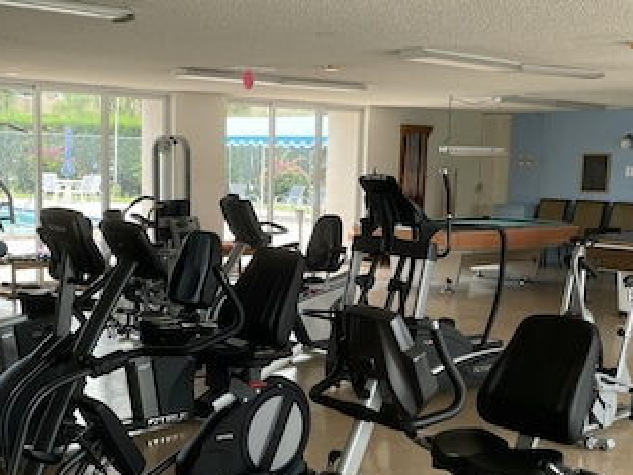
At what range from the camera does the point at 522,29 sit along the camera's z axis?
6.01 metres

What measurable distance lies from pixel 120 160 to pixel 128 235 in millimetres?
9007

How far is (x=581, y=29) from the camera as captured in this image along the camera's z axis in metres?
5.96

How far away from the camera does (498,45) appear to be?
6866mm

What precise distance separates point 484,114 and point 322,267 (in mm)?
8565

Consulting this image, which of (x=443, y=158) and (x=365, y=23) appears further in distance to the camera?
(x=443, y=158)

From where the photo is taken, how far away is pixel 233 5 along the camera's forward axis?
17.3 ft

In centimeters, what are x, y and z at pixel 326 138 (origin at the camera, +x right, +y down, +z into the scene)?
(15, -157, 1514)

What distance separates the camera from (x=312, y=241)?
8.21 m

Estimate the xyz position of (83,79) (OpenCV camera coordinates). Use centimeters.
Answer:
(-275, -185, 1106)

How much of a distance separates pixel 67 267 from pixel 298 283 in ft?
3.55

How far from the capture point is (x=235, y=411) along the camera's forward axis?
13.7 ft

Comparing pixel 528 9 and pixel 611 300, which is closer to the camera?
pixel 528 9

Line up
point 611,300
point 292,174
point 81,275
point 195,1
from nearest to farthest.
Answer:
point 81,275, point 195,1, point 611,300, point 292,174

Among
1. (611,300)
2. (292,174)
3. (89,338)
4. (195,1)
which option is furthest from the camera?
(292,174)

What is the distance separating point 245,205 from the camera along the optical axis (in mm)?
7500

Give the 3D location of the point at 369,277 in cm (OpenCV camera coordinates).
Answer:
(38, 30, 685)

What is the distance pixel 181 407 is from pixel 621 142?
11.1 meters

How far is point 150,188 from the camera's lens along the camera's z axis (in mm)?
12735

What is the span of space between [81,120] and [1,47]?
4394mm

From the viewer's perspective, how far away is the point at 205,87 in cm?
1184

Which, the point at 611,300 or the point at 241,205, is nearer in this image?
the point at 241,205

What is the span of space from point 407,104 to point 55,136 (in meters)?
5.28
